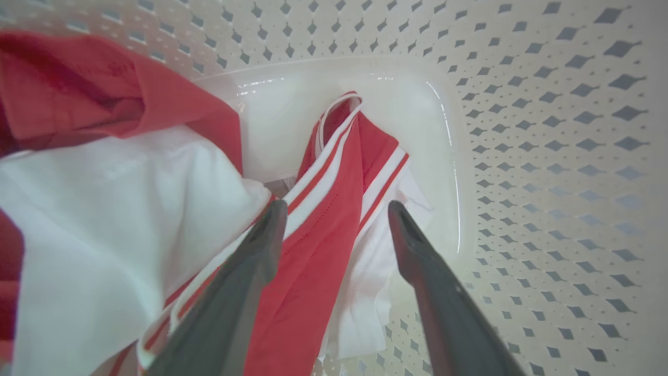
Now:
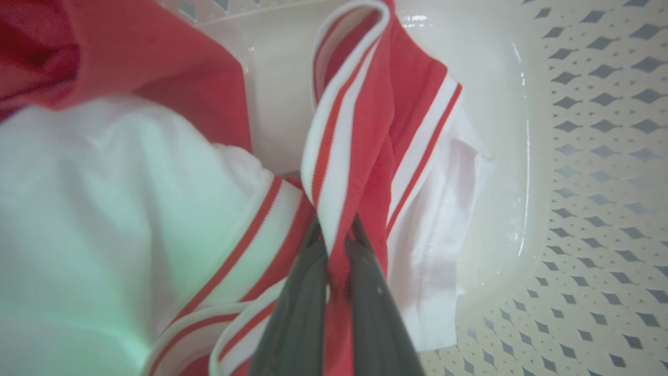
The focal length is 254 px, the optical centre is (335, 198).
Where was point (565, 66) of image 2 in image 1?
[477, 123]
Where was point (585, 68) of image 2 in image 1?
[489, 126]
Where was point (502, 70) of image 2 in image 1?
[436, 122]
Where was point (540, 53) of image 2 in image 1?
[460, 111]
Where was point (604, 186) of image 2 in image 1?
[508, 213]
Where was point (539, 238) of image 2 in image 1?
[468, 256]
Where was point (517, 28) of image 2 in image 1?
[444, 92]
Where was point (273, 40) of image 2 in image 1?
[260, 90]
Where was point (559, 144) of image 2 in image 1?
[478, 180]
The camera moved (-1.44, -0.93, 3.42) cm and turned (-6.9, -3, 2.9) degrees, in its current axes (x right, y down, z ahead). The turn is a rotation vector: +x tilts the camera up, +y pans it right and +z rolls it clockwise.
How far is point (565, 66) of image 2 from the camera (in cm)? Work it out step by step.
Same point in image 1: (477, 123)
Lens distortion: too large to triangulate
Depth ≈ 11.9 cm
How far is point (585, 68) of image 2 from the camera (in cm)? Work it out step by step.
Same point in image 1: (489, 126)
Lens distortion: too large to triangulate
Depth ≈ 11.2 cm
